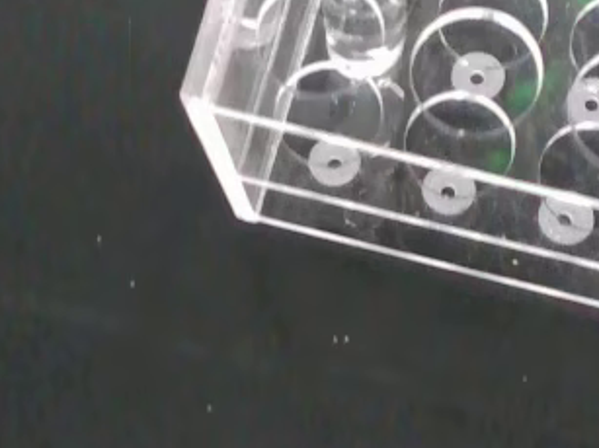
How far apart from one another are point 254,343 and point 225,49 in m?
0.080

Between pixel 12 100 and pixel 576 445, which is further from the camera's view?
pixel 12 100

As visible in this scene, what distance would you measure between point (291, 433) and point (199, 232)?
0.150 ft

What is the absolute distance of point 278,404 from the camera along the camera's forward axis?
0.238m

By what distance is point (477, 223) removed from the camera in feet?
0.787

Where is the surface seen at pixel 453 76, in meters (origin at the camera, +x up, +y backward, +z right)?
(0.030, -0.247, 0.032)

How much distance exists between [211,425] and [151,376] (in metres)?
0.016

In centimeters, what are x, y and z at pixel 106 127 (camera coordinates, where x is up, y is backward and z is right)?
(2.1, -25.4, -4.1)

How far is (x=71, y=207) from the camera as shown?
250 mm

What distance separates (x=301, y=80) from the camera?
0.812ft

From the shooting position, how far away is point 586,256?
0.238 metres

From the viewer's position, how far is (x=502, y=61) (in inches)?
9.72

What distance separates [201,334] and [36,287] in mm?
36

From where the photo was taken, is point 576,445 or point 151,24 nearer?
point 576,445

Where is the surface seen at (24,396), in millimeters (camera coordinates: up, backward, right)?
(-35, -241, -55)

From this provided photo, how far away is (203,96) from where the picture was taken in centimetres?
17.4

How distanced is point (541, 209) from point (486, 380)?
36mm

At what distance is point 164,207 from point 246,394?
0.141 feet

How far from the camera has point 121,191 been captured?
25.0 cm

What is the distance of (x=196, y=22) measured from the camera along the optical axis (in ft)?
0.846
